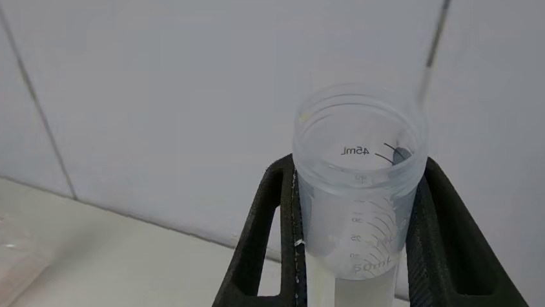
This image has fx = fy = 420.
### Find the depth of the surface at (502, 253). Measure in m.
~0.385 meters

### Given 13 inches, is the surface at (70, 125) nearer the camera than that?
no

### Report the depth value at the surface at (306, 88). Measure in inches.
~14.3 inches

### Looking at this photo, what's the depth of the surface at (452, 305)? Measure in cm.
~9.7 centimeters

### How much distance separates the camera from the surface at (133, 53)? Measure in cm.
~40.7 centimeters

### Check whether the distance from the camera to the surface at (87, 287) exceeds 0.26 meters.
yes

